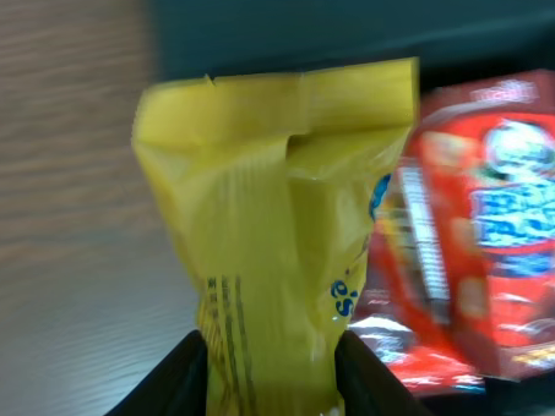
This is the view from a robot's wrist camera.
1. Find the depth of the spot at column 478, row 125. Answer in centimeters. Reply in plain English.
The distance between the lens and the spot at column 478, row 125 is 18.8 centimeters.
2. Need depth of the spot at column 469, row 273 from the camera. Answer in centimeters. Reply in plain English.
Looking through the camera, the spot at column 469, row 273 is about 18.8 centimeters away.
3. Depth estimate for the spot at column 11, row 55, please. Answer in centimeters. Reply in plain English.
From where the picture was taken, the spot at column 11, row 55 is about 23.4 centimeters away.
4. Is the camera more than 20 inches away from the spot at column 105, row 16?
no
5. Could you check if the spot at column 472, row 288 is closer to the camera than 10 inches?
yes
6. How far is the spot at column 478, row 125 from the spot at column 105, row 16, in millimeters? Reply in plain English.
The estimated distance from the spot at column 105, row 16 to the spot at column 478, row 125 is 222 millimeters.
